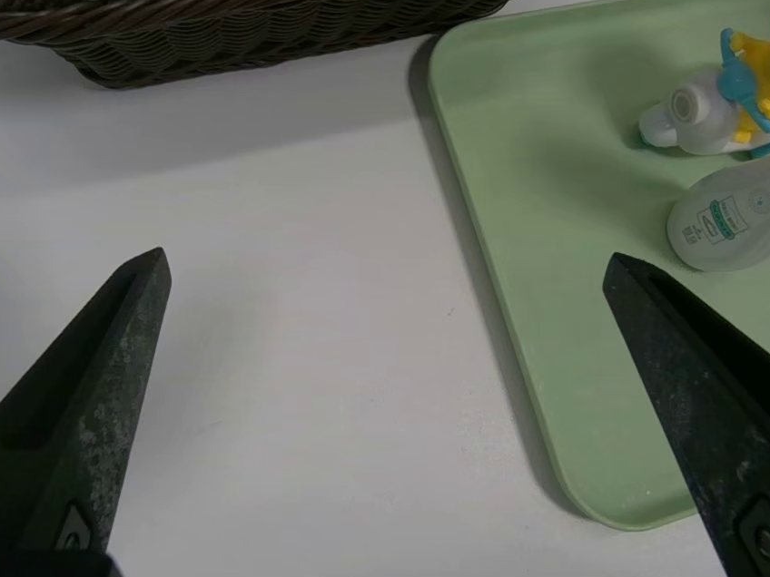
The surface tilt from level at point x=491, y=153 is 1 deg.
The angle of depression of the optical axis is 73 deg.
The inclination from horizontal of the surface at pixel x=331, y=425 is 0 deg.
